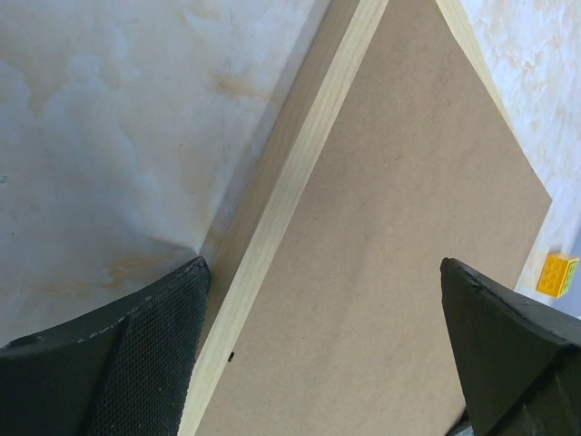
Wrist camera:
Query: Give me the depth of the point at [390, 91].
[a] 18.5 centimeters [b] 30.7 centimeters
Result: a
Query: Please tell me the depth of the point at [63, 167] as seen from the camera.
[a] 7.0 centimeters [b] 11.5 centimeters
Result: b
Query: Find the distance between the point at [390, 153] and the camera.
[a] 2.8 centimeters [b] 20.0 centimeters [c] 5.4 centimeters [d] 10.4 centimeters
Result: b
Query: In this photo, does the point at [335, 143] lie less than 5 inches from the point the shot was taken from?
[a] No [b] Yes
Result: a
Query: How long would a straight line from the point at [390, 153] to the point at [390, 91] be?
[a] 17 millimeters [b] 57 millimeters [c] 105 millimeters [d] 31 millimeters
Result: d
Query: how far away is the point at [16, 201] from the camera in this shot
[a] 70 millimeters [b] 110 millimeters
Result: b
